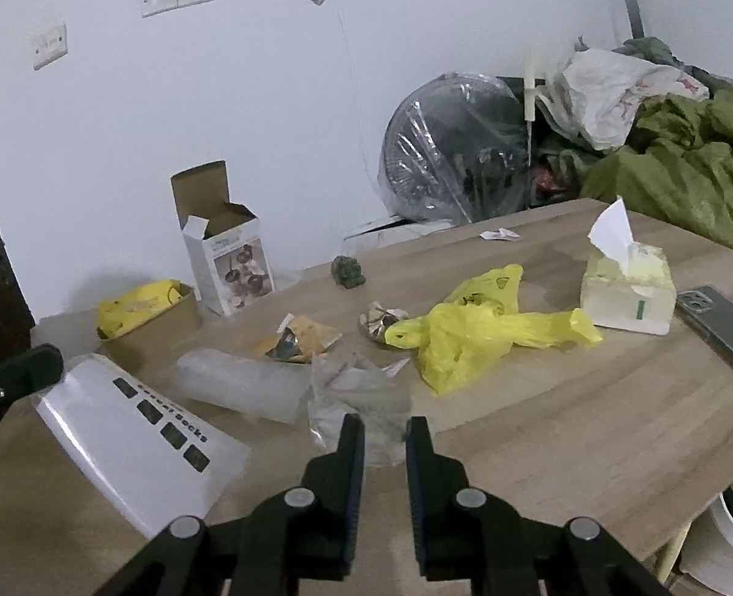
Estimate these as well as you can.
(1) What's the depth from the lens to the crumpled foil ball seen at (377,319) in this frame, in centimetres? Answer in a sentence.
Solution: The camera is 35.5 centimeters from the crumpled foil ball seen at (377,319).
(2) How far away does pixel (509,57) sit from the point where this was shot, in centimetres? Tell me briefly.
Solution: Approximately 90.9 centimeters.
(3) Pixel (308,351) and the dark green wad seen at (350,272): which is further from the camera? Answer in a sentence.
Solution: It's the dark green wad seen at (350,272).
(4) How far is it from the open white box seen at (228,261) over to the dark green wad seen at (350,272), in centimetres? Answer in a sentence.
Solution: It's about 17.2 centimeters.
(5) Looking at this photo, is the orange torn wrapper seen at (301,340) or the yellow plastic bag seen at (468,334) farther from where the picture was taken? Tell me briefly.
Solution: The orange torn wrapper, I'd say.
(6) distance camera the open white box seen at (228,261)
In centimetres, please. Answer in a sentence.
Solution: The camera is 49.3 centimeters from the open white box seen at (228,261).
